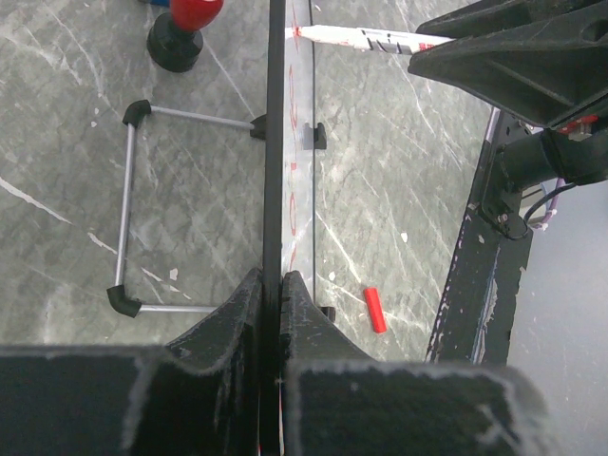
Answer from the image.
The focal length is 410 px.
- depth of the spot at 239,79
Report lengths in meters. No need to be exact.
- 0.36 meters
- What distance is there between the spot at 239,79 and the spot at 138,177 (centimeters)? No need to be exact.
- 13 centimeters
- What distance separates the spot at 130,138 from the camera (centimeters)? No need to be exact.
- 30 centimeters
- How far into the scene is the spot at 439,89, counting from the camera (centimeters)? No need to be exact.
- 53 centimeters
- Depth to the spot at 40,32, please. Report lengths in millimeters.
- 279 millimeters
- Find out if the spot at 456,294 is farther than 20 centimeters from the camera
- yes
